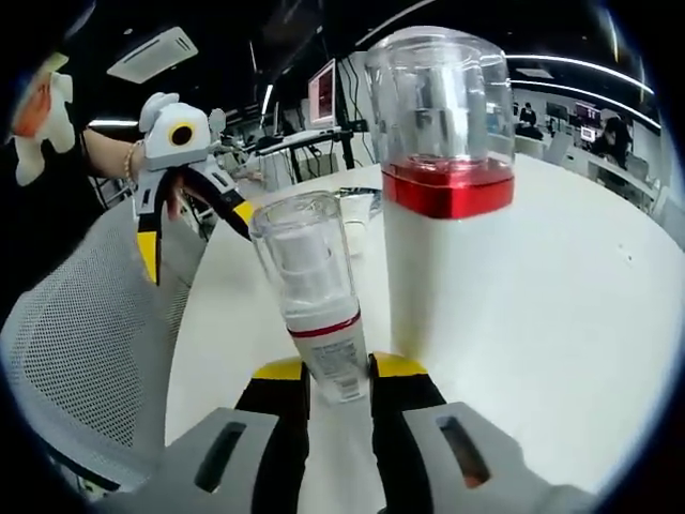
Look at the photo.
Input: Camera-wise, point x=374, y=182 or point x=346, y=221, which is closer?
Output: Point x=346, y=221 is closest.
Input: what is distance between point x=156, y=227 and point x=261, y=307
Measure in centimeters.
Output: That's roughly 13.5 centimetres.
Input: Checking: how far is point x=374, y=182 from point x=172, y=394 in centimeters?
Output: They're about 52.7 centimetres apart.
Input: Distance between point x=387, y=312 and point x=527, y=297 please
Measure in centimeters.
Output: roughly 13.6 centimetres
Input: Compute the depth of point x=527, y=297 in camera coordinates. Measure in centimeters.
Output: 15.3 centimetres.
